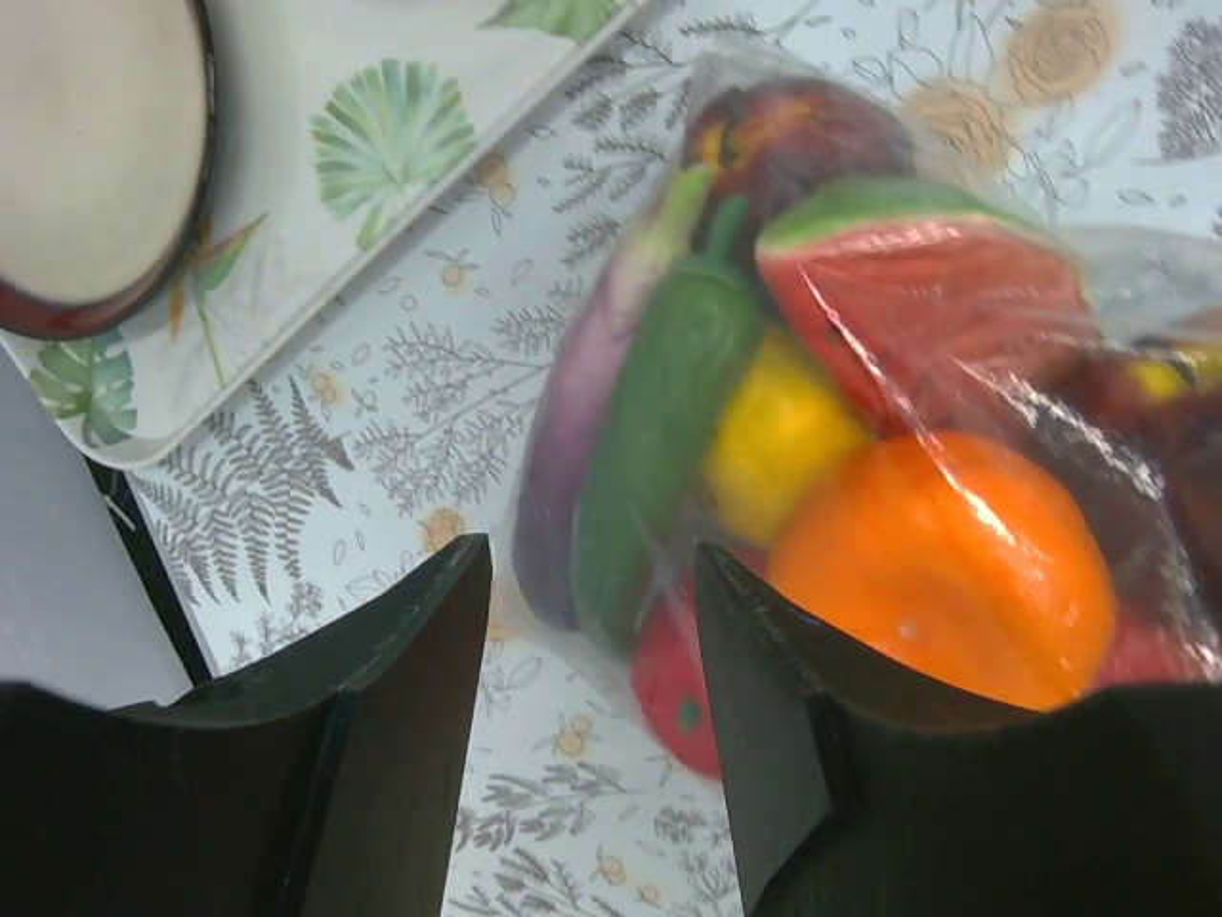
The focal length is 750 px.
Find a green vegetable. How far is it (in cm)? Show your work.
Position in the image: (701, 323)
Edge pixels: (611, 396), (711, 438)
Size in the image = sqrt((711 - 611)**2 + (438 - 396)**2) = 108 px
Physical size ~ 2.8 cm
Distance from the camera = focal length * physical size / size in the image = 750 * 2.8 / 108 = 19.4 cm
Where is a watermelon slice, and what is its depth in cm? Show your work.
Position in the image: (930, 300)
Edge pixels: (848, 179), (1011, 399)
Size in the image = sqrt((1011 - 848)**2 + (399 - 179)**2) = 274 px
Physical size ~ 6.0 cm
Distance from the camera = focal length * physical size / size in the image = 750 * 6.0 / 274 = 16.4 cm
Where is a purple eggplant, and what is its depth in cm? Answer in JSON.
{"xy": [596, 344], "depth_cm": 19.7}
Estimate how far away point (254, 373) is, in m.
0.332
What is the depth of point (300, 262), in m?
0.307
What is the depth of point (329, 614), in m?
0.347
